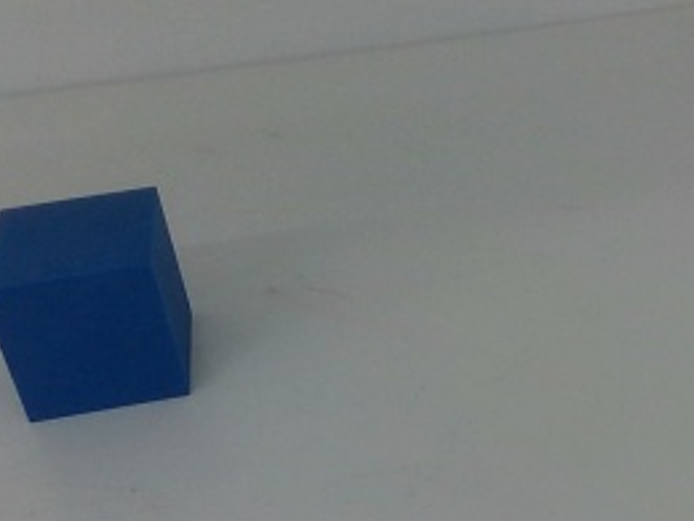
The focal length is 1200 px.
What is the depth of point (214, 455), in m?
0.366
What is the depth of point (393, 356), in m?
0.398
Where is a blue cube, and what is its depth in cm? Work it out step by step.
Location: (86, 300)
Edge pixels: (67, 201), (103, 409)
Span in the image = √((103 − 67)² + (409 − 201)²) = 211 px
Actual span ≈ 6.8 cm
Distance from the camera = focal length × actual span ÷ span in the image = 1200 × 6.8 ÷ 211 = 38.7 cm
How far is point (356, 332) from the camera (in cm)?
41.2
